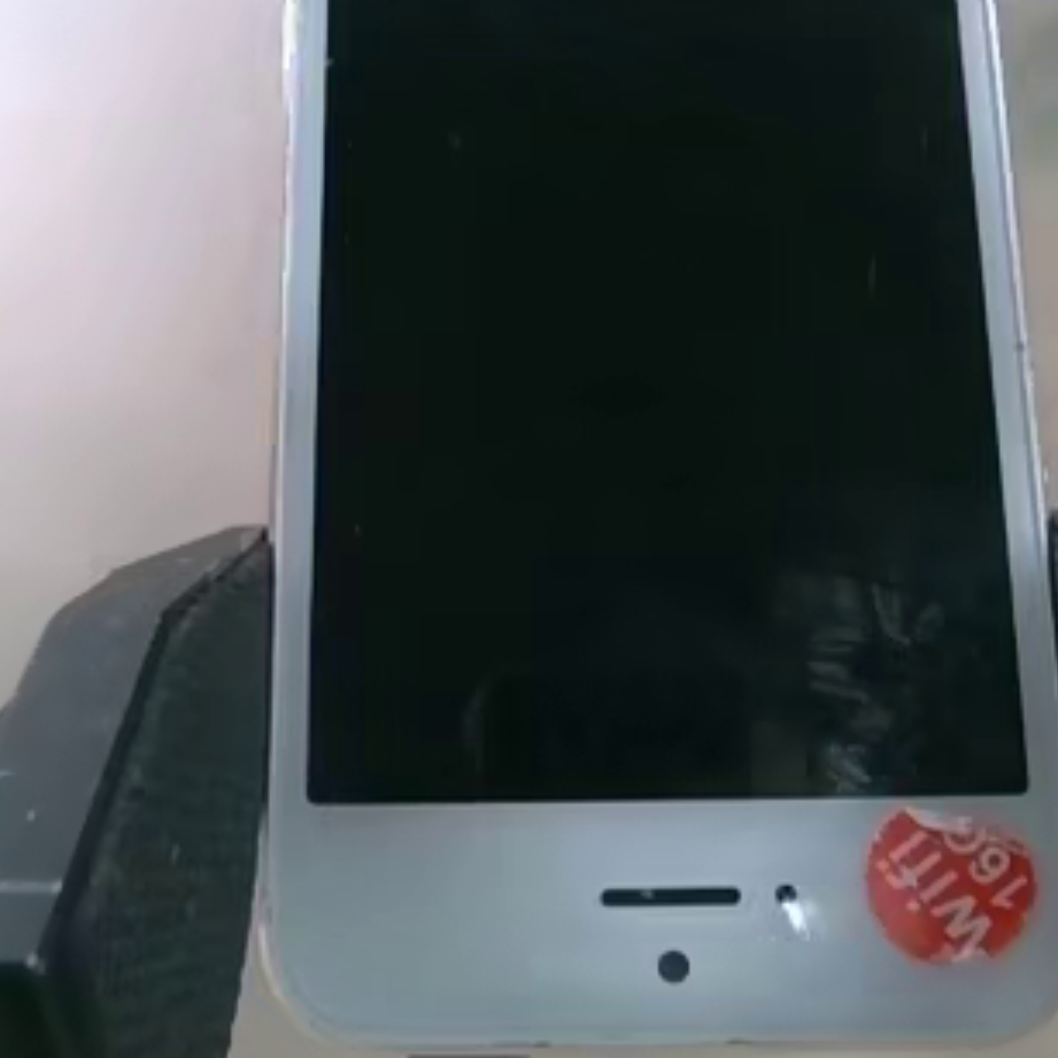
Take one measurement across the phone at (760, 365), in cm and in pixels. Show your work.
Actual size ≈ 5.8 cm
Endpoints: (284, 365), (1025, 365)
Size in pixels = 1025 − 284 = 741 px
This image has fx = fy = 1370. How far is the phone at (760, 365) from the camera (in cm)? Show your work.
Distance = focal length × actual size / size in pixels = 1370 × 5.8 / 741 = 10.7 cm
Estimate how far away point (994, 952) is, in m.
0.097
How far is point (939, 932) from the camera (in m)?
0.098
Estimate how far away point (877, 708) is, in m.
0.101
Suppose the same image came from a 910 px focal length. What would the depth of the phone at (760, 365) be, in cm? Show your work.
Distance = focal length × actual size / size in pixels = 910 × 5.8 / 741 = 7.1 cm
